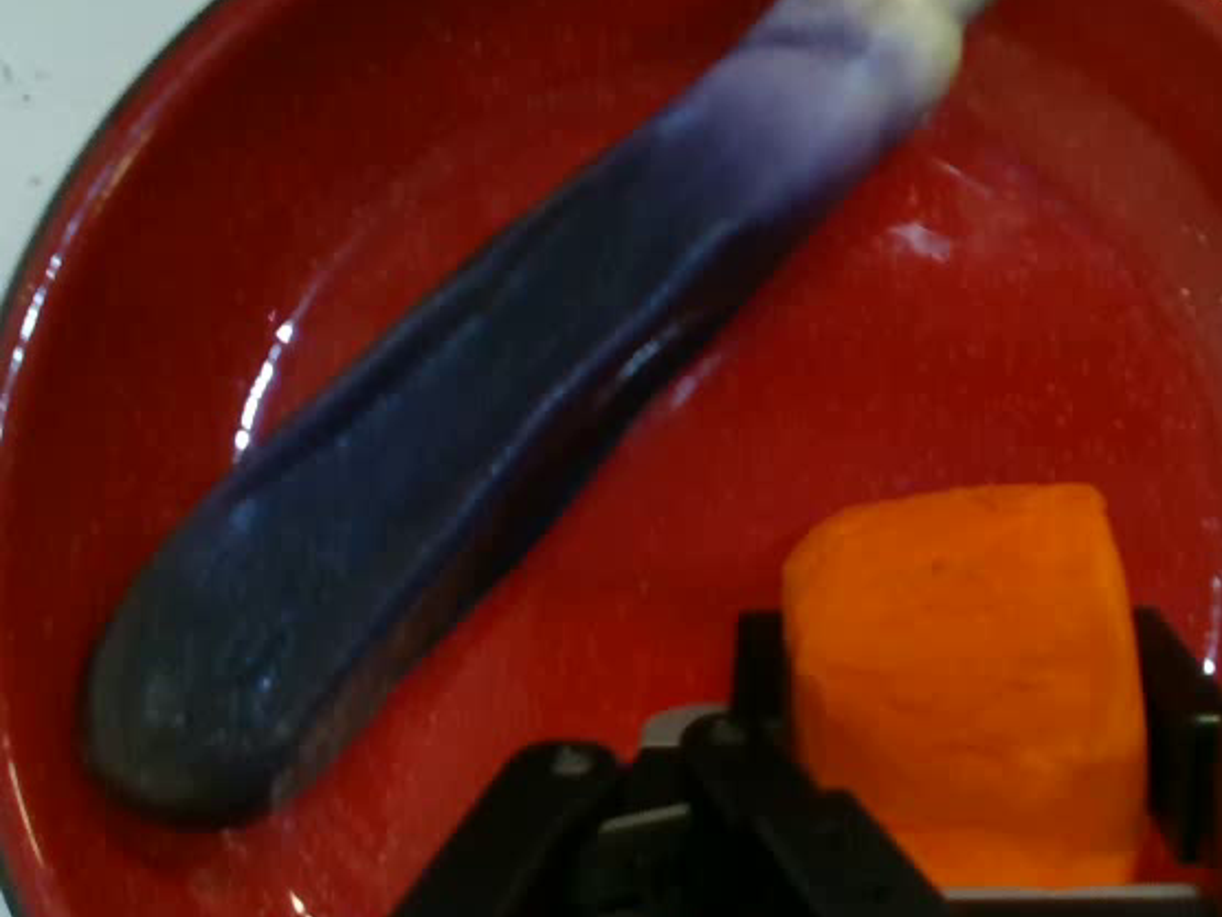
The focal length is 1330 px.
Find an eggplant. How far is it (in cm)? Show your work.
Position in the image: (530, 401)
Endpoints: (468, 259), (634, 414)
Size in pixels = √((634 − 468)² + (414 − 259)²) = 227 px
Physical size ≈ 3.7 cm
Depth = focal length × physical size ÷ size in pixels = 1330 × 3.7 ÷ 227 = 21.7 cm
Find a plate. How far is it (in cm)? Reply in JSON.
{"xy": [1187, 313], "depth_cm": 23.8}
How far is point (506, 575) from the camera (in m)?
0.238
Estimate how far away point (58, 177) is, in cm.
25.7
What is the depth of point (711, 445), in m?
0.242
